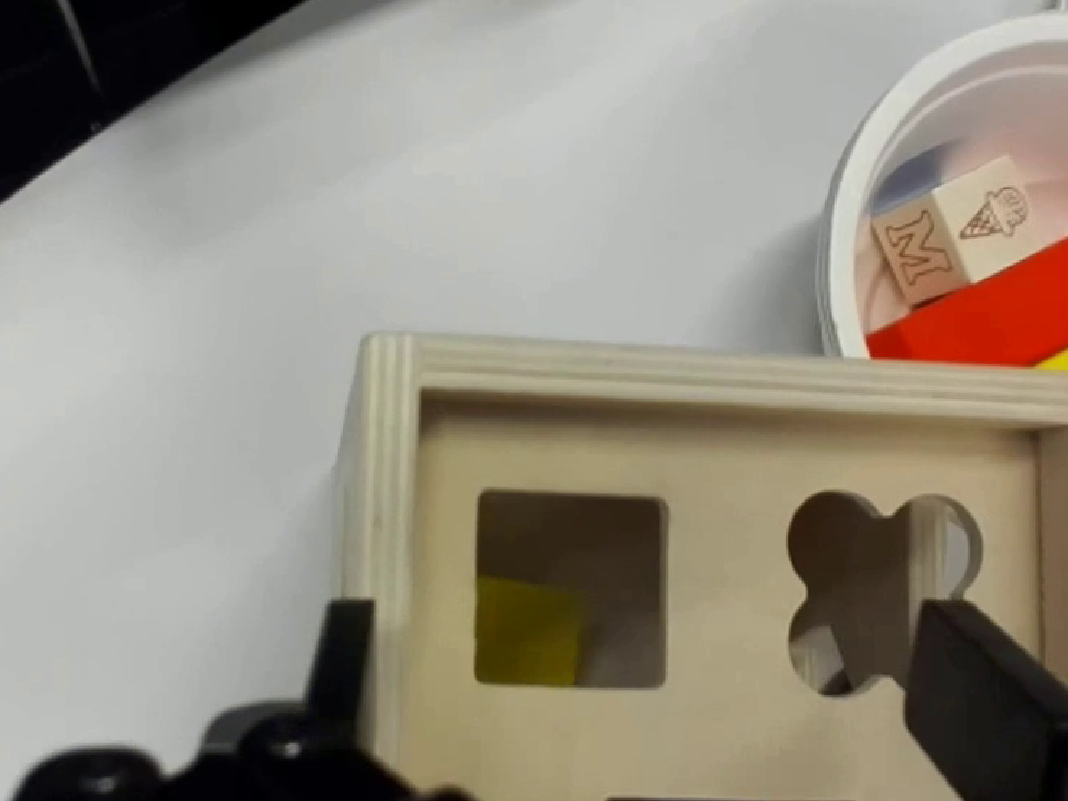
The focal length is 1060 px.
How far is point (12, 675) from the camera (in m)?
0.298
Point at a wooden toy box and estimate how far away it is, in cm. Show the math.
Location: (604, 472)
Edges: (717, 798), (743, 356)
Size in the image = √((743 - 717)² + (798 - 356)²) = 443 px
True size ≈ 7.6 cm
Distance = focal length × true size / size in the image = 1060 × 7.6 / 443 = 18.2 cm
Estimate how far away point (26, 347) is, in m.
0.306
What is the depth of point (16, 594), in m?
0.300
